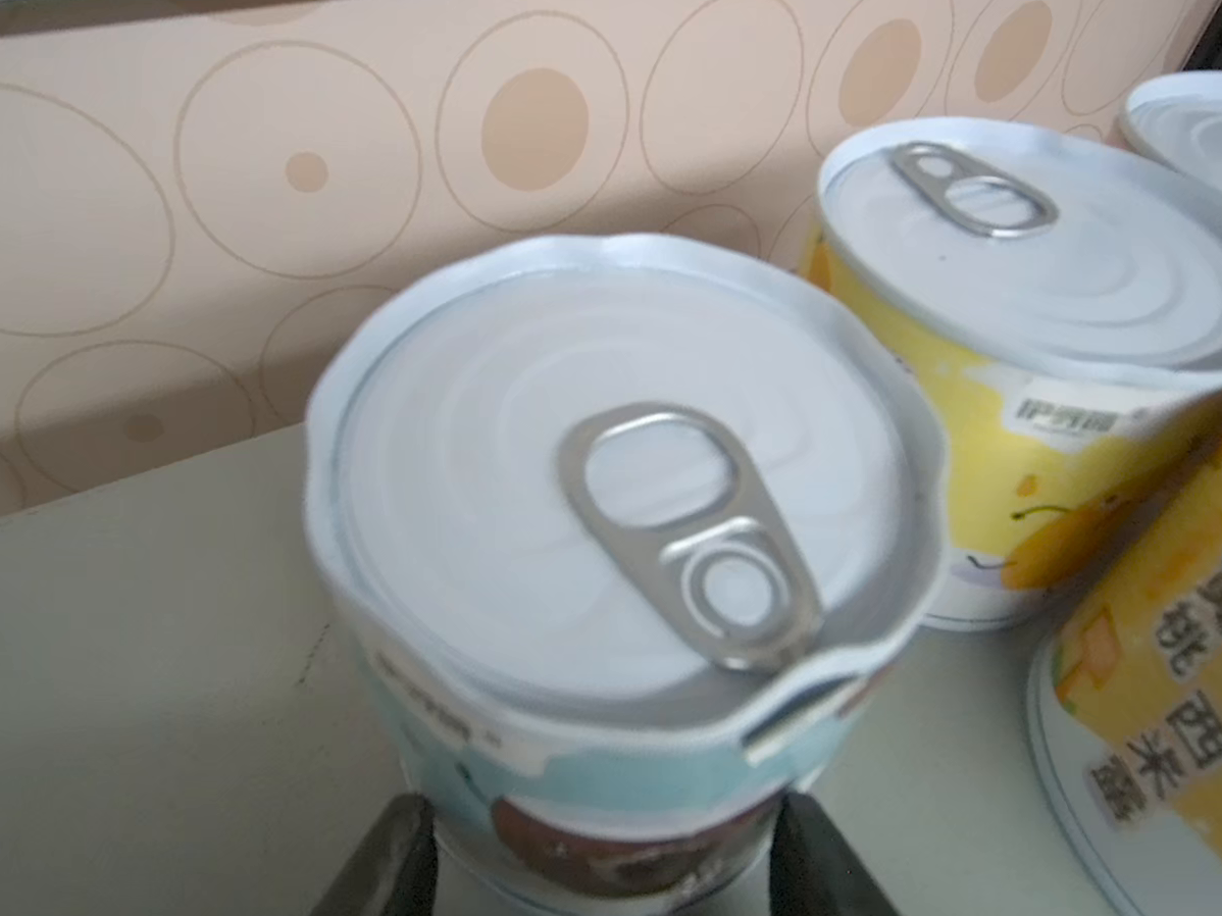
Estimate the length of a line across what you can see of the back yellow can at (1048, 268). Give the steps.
Real span ≈ 7.6 cm
Endpoints: (997, 121), (1134, 511)
Span in the image = √((1134 − 997)² + (511 − 121)²) = 413 px
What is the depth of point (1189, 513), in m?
0.094
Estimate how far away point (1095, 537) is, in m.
0.117
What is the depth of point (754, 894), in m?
0.103
